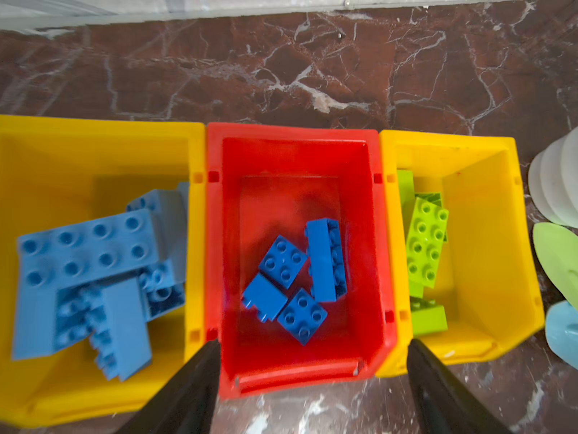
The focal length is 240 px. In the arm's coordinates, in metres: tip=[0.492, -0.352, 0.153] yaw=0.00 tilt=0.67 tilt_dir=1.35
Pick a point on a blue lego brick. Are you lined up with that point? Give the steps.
Blue lego brick: pixel (301, 318)
Going straight down, the gripper lands at: (288, 308)
Error right in the image ≈ 0.011 m
Error up in the image ≈ -0.008 m
Image right, in the arm's axes = (cos(yaw), sin(yaw)) = (cos(0.00), sin(0.00)) = (1.000, 0.000)
Image up, in the arm's axes = (-sin(yaw), cos(yaw)) = (0.000, 1.000)
Move = error right * image right + error up * image up = 0.011 * (1.000, 0.000) + (-0.008) * (0.000, 1.000) = (0.011, -0.008) m
Target = tip + move = (0.492, -0.352) + (0.011, -0.008) = (0.503, -0.360) m
Distance to move = sqrt(0.011^2 + (-0.008)^2) = 0.014 m
Lined up (within 0.02 m)? 0.014 < 0.02, so yes
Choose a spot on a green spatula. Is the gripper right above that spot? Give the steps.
Green spatula: pixel (573, 267)
Going straight down, the gripper lands at: (288, 308)
Error right in the image ≈ 0.332 m
Error up in the image ≈ 0.029 m
Image right, in the arm's axes = (cos(yaw), sin(yaw)) = (cos(0.00), sin(0.00)) = (1.000, 0.000)
Image up, in the arm's axes = (-sin(yaw), cos(yaw)) = (0.000, 1.000)
Move = error right * image right + error up * image up = 0.332 * (1.000, 0.000) + 0.029 * (0.000, 1.000) = (0.332, 0.029) m
Target = tip + move = (0.492, -0.352) + (0.332, 0.029) = (0.824, -0.323) m
Distance to move = sqrt(0.332^2 + 0.029^2) = 0.333 m
Lined up (within 0.02 m)? 0.333 >= 0.02, so no
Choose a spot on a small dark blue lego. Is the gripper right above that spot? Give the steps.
Small dark blue lego: pixel (262, 296)
Going straight down, the gripper lands at: (288, 308)
Error right in the image ≈ -0.021 m
Error up in the image ≈ 0.011 m
Image right, in the arm's axes = (cos(yaw), sin(yaw)) = (cos(0.00), sin(0.00)) = (1.000, 0.000)
Image up, in the arm's axes = (-sin(yaw), cos(yaw)) = (0.000, 1.000)
Move = error right * image right + error up * image up = -0.021 * (1.000, 0.000) + 0.011 * (0.000, 1.000) = (-0.021, 0.011) m
Target = tip + move = (0.492, -0.352) + (-0.021, 0.011) = (0.471, -0.341) m
Distance to move = sqrt((-0.021)^2 + 0.011^2) = 0.024 m
Lined up (within 0.02 m)? 0.024 >= 0.02, so no
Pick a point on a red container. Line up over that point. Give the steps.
Red container: pixel (287, 177)
Going straight down, the gripper lands at: (288, 308)
Error right in the image ≈ -0.001 m
Error up in the image ≈ 0.113 m
Image right, in the arm's axes = (cos(yaw), sin(yaw)) = (cos(0.00), sin(0.00)) = (1.000, 0.000)
Image up, in the arm's axes = (-sin(yaw), cos(yaw)) = (0.000, 1.000)
Move = error right * image right + error up * image up = -0.001 * (1.000, 0.000) + 0.113 * (0.000, 1.000) = (-0.001, 0.113) m
Target = tip + move = (0.492, -0.352) + (-0.001, 0.113) = (0.491, -0.239) m
Distance to move = sqrt((-0.001)^2 + 0.113^2) = 0.113 m
Lined up before the move (within 0.02 m)? 0.113 >= 0.02, so no
